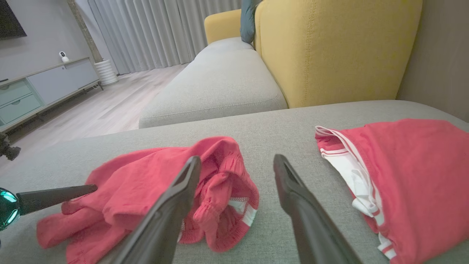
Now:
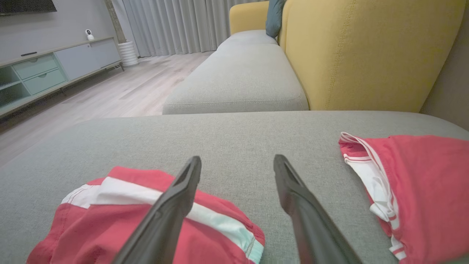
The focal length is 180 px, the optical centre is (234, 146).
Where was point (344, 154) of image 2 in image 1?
[321, 149]
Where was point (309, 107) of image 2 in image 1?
[287, 106]
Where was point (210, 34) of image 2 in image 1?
[187, 46]
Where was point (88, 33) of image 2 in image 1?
[62, 55]
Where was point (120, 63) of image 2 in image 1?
[98, 83]
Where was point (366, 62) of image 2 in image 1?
[336, 54]
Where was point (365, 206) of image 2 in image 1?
[348, 203]
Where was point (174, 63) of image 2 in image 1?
[154, 77]
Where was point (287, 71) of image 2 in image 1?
[263, 73]
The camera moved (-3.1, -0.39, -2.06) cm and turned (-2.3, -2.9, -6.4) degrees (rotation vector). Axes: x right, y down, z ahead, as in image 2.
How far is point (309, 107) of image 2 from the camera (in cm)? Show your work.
Match in image 1: (287, 106)
Lens distortion: small
Without the rotation = (287, 106) rotated by (2.3, 2.9, 6.4) degrees = (302, 104)
Parallax in x = 302 − 309 = -7 px, too small to triangulate
Depth ≈ 66.1 cm
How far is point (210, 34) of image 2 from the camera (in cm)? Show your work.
Match in image 1: (187, 46)
Lens distortion: small
Without the rotation = (187, 46) rotated by (2.3, 2.9, 6.4) degrees = (208, 33)
Parallax in x = 208 − 210 = -2 px, too small to triangulate
Depth ≈ 336.9 cm
